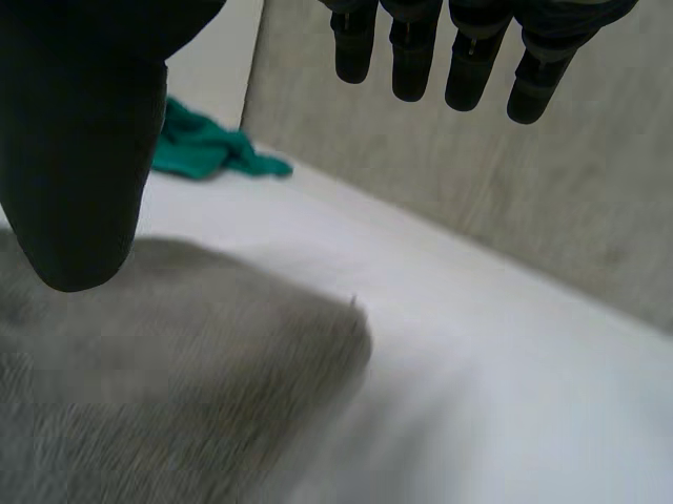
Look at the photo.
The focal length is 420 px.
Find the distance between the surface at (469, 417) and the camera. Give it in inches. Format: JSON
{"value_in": 10.9}
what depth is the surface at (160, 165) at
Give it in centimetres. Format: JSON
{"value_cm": 54.0}
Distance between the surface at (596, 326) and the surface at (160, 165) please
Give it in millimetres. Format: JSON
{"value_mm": 589}
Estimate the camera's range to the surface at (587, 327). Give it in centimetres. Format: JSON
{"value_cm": 49.2}
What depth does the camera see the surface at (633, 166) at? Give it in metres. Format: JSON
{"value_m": 0.547}
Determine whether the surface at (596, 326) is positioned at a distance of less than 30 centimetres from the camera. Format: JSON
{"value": false}
